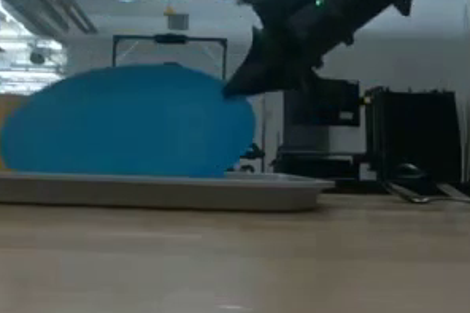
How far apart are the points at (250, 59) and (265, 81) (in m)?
0.030
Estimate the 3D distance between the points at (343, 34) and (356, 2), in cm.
3.5
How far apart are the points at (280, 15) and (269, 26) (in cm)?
1.5
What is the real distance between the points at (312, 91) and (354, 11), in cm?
11.7
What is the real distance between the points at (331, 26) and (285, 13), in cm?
6.2
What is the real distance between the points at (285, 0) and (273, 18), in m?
0.086
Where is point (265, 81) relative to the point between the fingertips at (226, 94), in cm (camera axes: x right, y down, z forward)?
4.3, -1.3, -1.2
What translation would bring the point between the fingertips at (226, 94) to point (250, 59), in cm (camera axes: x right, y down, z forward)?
2.6, -3.8, -0.9
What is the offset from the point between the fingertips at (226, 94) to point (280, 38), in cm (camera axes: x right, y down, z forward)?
5.4, -5.5, -4.4
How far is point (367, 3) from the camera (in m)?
0.532
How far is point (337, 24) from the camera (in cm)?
53.2
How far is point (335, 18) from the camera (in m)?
0.526
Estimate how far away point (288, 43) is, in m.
0.532
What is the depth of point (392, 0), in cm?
54.3
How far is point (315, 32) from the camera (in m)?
0.534
